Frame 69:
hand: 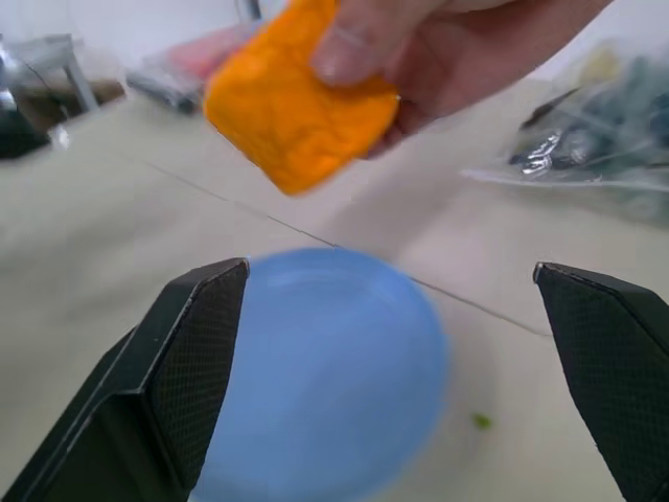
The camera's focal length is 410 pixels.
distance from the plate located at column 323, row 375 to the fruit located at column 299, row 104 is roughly 20 cm
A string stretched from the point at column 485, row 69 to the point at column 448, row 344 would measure 19 cm.
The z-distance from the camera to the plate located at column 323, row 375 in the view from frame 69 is 29 cm.
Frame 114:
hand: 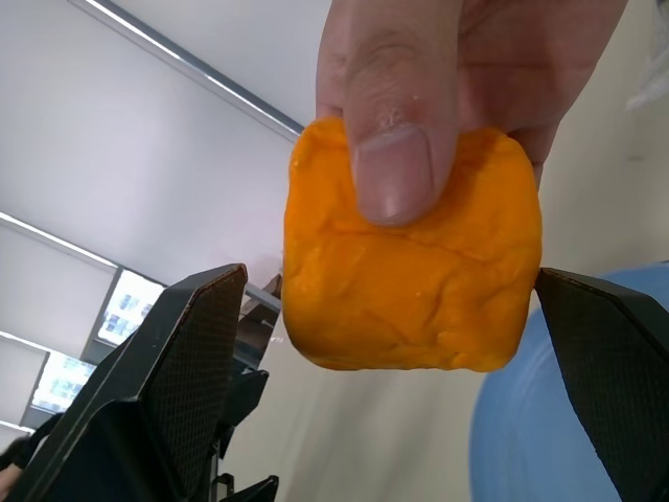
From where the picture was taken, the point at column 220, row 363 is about 9 cm away.
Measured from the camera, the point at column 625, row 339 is 7 cm away.
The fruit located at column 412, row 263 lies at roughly 9 cm from the camera.
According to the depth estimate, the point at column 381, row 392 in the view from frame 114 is 42 cm from the camera.
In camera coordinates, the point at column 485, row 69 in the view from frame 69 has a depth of 16 cm.
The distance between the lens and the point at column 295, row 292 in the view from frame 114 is 9 cm.
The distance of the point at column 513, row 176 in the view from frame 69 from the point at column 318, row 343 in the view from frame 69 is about 24 cm.
